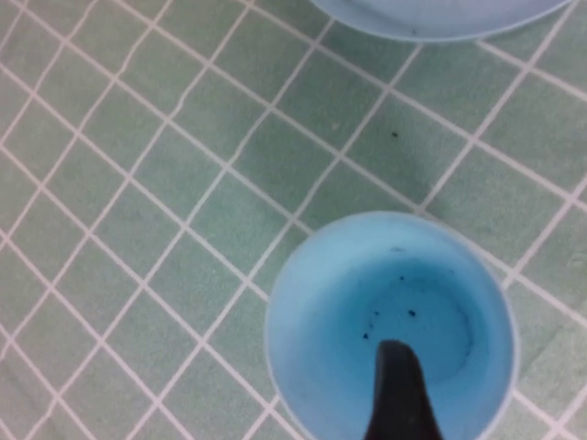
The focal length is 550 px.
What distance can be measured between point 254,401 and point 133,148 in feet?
0.54

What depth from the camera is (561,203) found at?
0.25 meters

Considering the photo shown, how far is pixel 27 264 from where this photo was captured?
349 millimetres

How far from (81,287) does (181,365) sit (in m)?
0.08

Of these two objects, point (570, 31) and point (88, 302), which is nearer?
point (570, 31)

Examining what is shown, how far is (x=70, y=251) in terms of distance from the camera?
33.9cm

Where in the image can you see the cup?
(317,312)

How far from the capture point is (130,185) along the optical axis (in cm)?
33.1

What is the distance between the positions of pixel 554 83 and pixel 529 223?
67 millimetres

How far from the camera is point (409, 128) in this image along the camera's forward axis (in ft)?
0.92

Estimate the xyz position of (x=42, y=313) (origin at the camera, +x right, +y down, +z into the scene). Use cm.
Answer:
(-14.8, 5.3, 33.9)

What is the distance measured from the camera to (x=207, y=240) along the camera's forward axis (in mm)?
308

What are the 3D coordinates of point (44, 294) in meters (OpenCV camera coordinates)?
(-0.147, 0.042, 0.341)

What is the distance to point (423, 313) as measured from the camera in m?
0.26

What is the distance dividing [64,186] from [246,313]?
0.481 feet

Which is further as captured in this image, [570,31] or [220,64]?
[220,64]

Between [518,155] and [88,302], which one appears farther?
[88,302]

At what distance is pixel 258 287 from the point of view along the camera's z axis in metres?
0.29
